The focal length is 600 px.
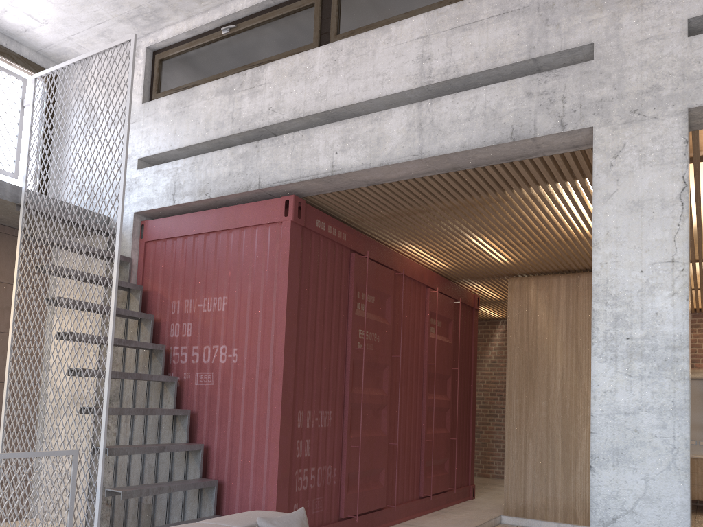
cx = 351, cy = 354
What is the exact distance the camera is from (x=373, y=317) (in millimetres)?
6363

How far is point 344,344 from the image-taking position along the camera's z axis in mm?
5921

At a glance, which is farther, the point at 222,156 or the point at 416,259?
the point at 416,259

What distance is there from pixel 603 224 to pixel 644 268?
378 mm

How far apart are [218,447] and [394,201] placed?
2687 millimetres

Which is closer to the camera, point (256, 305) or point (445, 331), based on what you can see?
point (256, 305)

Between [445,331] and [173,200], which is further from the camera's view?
[445,331]

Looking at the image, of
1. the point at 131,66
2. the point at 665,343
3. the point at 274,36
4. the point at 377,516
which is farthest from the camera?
the point at 377,516

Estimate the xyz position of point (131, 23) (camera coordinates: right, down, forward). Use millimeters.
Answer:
(-2195, -3299, 6006)

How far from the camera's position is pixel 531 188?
16.4ft

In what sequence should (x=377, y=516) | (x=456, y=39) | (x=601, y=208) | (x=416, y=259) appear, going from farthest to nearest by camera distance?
(x=416, y=259), (x=377, y=516), (x=456, y=39), (x=601, y=208)

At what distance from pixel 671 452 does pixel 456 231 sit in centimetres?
341

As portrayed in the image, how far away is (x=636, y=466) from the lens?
11.5ft

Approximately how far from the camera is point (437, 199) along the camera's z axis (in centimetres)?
532

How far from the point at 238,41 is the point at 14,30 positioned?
2.51m

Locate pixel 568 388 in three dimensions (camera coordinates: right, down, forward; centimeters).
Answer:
(270, 43, 748)

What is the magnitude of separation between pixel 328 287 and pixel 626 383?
2.90 meters

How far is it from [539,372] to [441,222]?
277 centimetres

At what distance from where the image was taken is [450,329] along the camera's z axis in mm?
8295

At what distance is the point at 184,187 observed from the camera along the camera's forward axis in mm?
5684

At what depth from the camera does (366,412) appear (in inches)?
246

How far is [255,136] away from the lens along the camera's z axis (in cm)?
546

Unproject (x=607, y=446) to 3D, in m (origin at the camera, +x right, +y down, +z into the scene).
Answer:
(1.53, 0.55, 3.60)
